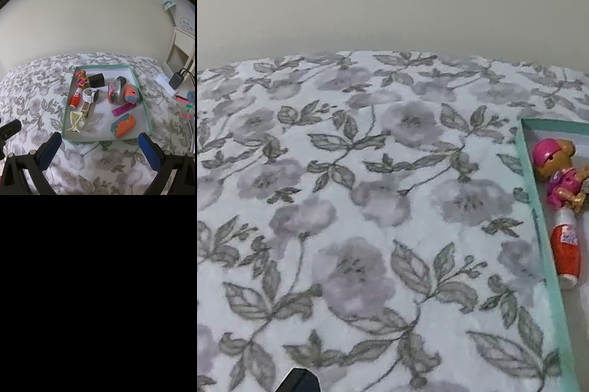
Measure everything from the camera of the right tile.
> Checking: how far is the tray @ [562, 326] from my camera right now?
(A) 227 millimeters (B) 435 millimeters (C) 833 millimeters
(A) 227 millimeters
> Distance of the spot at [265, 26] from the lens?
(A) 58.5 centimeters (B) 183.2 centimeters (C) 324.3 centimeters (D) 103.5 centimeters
(A) 58.5 centimeters
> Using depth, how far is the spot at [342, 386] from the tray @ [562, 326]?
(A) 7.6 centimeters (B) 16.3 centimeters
(B) 16.3 centimeters
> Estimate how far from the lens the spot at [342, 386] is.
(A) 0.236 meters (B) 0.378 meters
(A) 0.236 meters
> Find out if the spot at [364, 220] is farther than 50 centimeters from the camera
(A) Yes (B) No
(B) No
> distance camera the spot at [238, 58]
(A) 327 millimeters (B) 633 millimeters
(B) 633 millimeters
